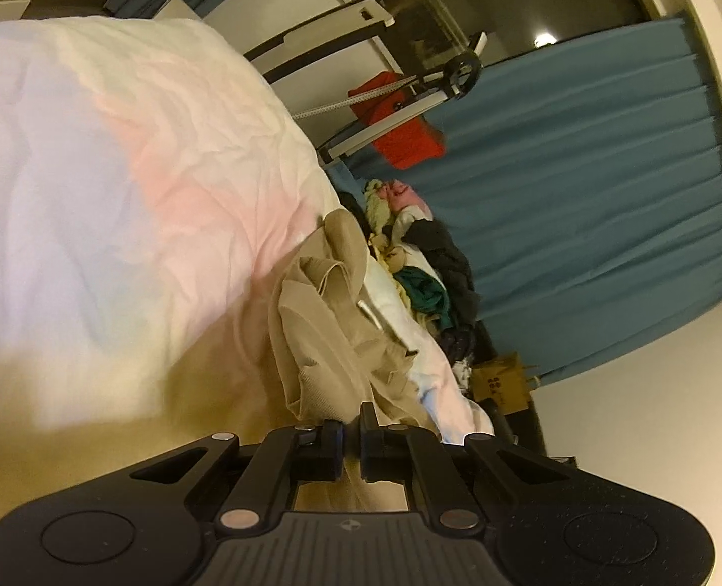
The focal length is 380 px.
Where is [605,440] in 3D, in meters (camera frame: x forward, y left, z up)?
(1.502, -1.268, -0.734)

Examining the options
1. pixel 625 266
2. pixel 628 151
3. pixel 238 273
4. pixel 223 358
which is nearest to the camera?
pixel 223 358

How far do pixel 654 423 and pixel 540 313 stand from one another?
89.4 centimetres

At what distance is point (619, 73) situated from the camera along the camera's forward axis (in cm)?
114.1

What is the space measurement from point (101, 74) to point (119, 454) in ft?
1.008

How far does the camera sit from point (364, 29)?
0.923 m

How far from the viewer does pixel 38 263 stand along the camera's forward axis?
150 millimetres

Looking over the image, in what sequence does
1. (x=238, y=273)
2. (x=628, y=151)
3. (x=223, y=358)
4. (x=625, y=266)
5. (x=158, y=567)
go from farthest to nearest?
1. (x=625, y=266)
2. (x=628, y=151)
3. (x=238, y=273)
4. (x=223, y=358)
5. (x=158, y=567)

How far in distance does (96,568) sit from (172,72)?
1.485 feet

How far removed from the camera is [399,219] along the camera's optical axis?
4.511 feet

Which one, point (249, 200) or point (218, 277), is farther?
point (249, 200)

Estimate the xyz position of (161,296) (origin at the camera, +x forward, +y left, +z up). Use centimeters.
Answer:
(23.4, 13.9, -0.1)

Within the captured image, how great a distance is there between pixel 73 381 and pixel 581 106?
5.988 feet

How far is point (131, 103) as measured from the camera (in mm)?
257

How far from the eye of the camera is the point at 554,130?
4.476 ft

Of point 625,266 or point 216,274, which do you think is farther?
point 625,266

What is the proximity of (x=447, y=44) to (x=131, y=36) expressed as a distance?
1.622 meters

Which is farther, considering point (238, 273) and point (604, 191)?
point (604, 191)

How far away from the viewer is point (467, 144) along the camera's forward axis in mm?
1480

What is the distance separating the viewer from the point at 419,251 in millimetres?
1309

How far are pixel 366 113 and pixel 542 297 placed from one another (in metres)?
1.238

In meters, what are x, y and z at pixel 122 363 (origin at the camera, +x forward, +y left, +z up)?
(0.186, 0.141, -0.040)

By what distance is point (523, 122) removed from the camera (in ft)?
4.558
